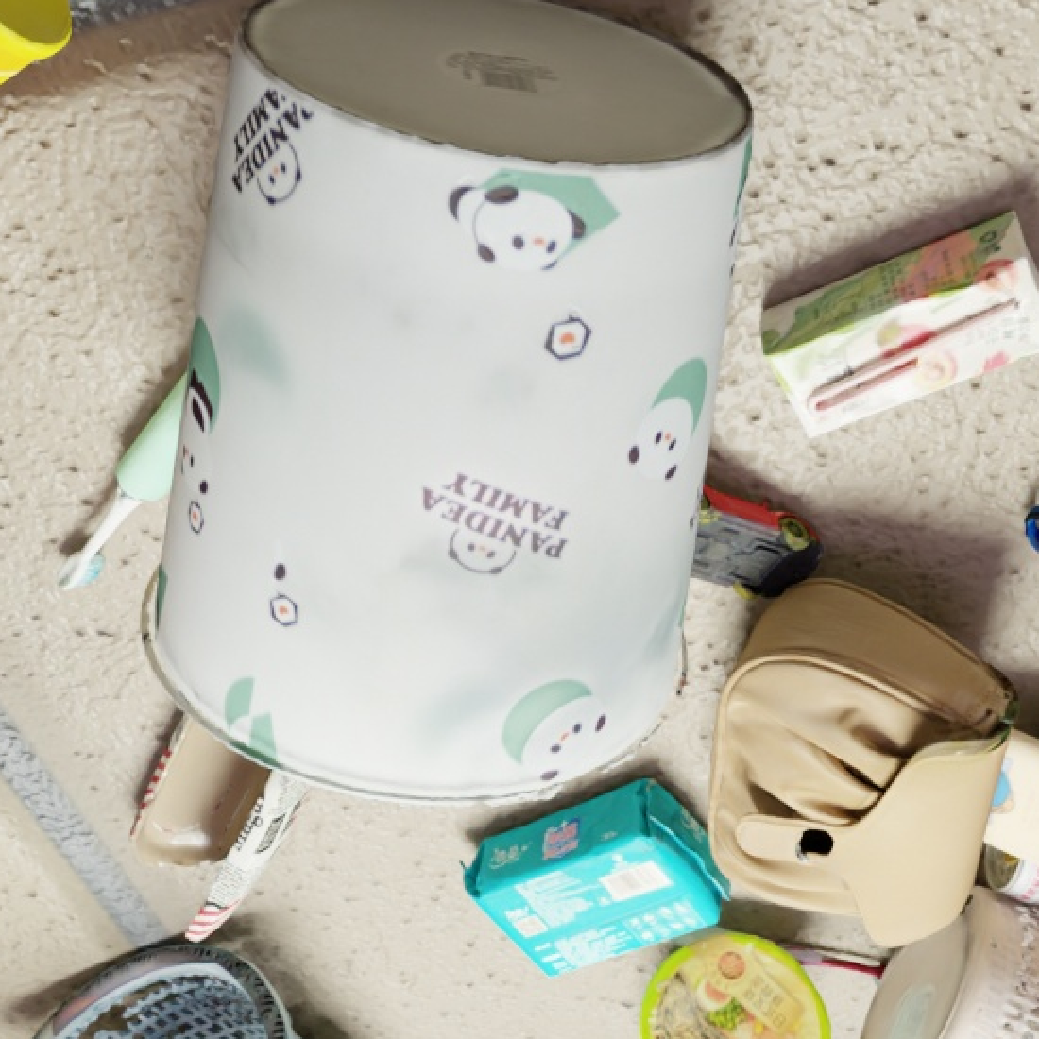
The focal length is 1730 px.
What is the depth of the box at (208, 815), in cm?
91.3
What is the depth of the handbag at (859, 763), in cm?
88.2
